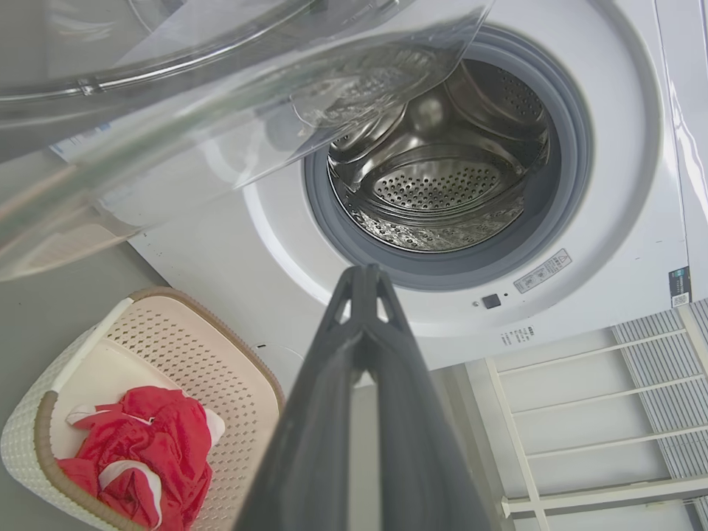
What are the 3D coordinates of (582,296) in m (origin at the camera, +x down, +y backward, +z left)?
(0.043, -0.488, -0.319)

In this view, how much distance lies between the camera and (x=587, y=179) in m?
0.41

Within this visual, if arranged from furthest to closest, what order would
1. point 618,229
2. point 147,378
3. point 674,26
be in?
1. point 147,378
2. point 618,229
3. point 674,26

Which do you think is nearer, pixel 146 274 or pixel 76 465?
pixel 76 465

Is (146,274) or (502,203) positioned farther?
(146,274)

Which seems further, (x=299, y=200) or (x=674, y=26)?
(x=299, y=200)

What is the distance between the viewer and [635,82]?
345 millimetres

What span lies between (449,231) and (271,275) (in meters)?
0.27

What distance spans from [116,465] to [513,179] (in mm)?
569

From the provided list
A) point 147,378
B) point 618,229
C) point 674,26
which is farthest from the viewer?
point 147,378

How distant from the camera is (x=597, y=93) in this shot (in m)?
0.36

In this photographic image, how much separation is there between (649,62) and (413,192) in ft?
0.95

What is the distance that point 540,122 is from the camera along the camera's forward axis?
0.39 meters

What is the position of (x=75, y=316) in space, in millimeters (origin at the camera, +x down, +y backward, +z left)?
(70, -499, 377)

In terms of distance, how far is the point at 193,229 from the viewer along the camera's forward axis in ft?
1.74

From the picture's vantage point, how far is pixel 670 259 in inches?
17.45

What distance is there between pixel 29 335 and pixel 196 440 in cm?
24.2

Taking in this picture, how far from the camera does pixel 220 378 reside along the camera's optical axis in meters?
0.57

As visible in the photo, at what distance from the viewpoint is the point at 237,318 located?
2.050 ft

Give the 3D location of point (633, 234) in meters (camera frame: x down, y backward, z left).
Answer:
(-0.039, -0.428, -0.348)

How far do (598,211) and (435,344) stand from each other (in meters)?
0.30

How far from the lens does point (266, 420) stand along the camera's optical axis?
0.56m

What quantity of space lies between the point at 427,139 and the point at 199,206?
322mm
